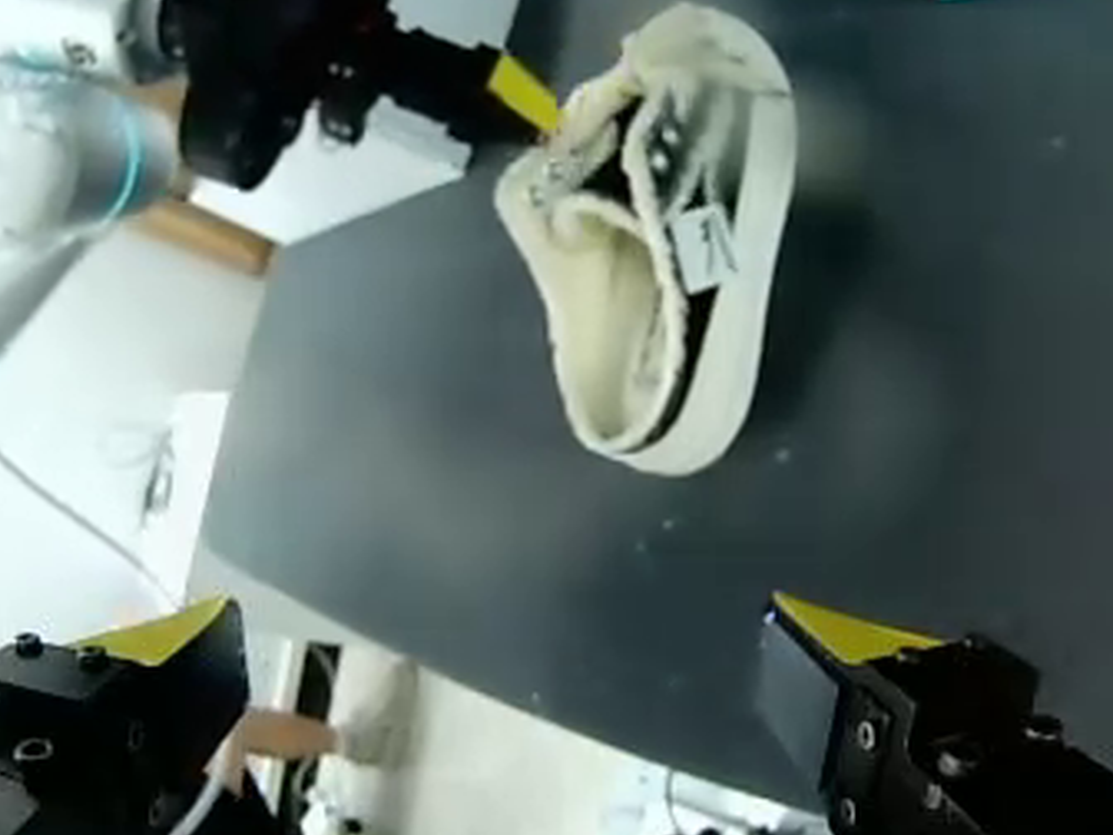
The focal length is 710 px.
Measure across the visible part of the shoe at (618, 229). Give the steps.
Physical size ≈ 13.3 cm
Edges: (498, 206), (774, 259)
Apparent size = √((774 - 498)² + (259 - 206)²) = 281 px
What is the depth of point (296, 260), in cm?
81.1
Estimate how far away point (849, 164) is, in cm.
30.2
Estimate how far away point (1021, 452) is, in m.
0.206
